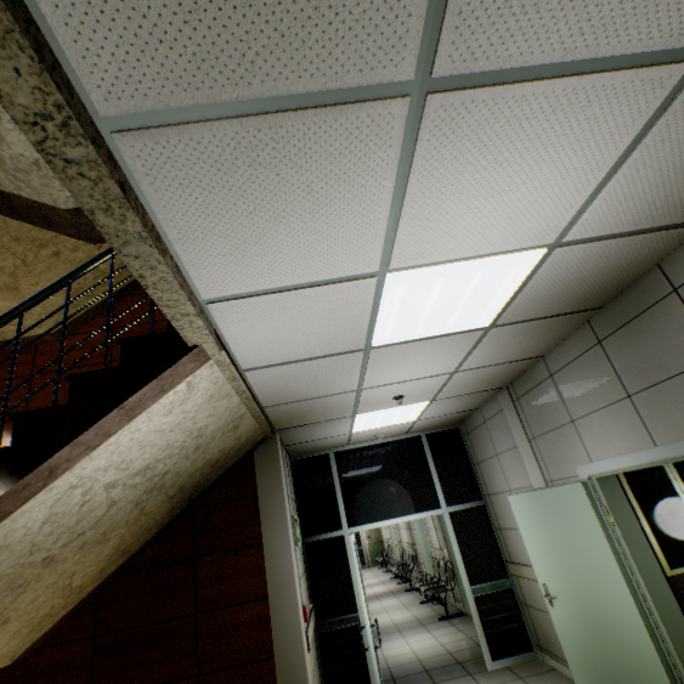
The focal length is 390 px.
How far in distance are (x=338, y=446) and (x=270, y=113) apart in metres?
5.85

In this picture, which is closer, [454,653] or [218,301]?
[218,301]

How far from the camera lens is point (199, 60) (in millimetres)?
1031

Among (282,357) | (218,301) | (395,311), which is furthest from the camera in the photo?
(282,357)

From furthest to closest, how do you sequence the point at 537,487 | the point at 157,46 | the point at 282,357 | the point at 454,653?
the point at 454,653
the point at 537,487
the point at 282,357
the point at 157,46

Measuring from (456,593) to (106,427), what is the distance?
369 inches

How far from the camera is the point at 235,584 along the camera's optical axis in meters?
4.04

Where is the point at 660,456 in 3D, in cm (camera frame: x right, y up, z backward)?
(237, -85, -298)

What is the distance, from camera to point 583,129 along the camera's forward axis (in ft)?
5.02

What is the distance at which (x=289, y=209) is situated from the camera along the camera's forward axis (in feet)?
5.18

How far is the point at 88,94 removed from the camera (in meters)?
1.06

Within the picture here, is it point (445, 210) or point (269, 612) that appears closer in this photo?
point (445, 210)

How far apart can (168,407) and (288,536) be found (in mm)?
2493

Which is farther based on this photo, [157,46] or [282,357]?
[282,357]

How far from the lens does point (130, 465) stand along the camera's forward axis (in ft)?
8.64

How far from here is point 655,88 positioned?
1430 mm

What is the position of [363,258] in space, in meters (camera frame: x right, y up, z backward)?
(0.11, 0.43, -1.98)

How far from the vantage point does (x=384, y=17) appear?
1.04 m

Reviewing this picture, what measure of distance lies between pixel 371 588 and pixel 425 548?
13.3 feet

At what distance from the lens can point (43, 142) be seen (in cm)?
105

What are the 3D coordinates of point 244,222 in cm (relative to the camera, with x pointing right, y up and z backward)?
(-40, 49, -159)

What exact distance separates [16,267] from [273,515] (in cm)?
389

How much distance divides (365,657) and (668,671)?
3.62 metres
